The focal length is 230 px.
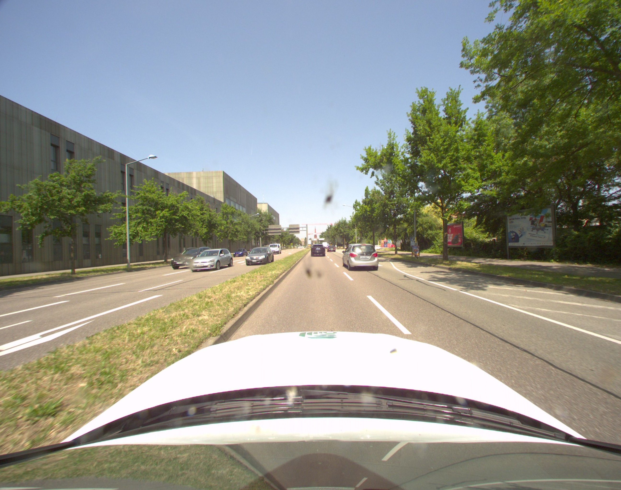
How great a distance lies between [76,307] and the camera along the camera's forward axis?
625 cm

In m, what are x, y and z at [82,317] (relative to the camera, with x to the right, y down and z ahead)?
(-5.27, 1.65, 5.26)

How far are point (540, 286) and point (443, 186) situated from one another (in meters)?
8.98

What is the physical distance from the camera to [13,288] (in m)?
11.8

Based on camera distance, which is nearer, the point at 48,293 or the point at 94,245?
the point at 48,293

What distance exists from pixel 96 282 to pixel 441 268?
1928 centimetres

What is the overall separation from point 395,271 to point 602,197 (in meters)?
17.7

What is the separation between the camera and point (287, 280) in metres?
9.91

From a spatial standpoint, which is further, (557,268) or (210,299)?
(557,268)

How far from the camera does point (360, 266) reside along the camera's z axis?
12571 mm

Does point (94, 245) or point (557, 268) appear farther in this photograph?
point (94, 245)

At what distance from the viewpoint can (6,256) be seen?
17879 mm

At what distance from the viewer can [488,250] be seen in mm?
21819

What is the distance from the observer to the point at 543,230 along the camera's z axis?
1599 cm

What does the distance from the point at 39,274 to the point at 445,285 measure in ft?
93.8

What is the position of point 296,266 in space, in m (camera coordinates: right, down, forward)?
(-1.32, 1.62, 16.83)

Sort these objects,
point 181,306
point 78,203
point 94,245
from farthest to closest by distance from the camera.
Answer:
point 94,245, point 78,203, point 181,306

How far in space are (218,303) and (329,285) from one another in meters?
4.37

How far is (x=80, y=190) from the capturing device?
16.5m

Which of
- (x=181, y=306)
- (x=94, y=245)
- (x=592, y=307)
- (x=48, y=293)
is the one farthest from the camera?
(x=94, y=245)

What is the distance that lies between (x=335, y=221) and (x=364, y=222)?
125 feet

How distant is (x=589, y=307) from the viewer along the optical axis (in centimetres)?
533

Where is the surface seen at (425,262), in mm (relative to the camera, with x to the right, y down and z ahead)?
(7819, 1335, 16450)
